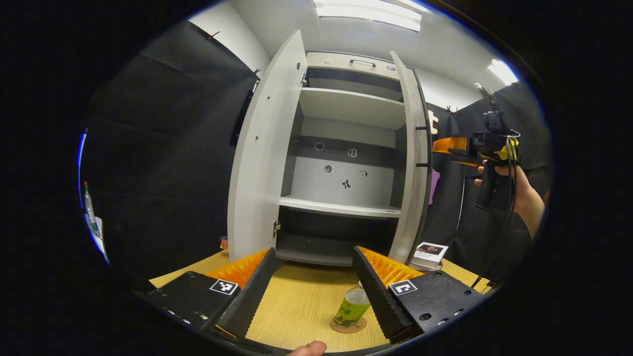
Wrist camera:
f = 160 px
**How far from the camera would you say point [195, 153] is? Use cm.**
66.2 cm.

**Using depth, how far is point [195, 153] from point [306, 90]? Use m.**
0.686 m.

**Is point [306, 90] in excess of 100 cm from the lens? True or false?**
False.

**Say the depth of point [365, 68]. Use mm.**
470 mm.

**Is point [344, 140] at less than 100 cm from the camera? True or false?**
True.

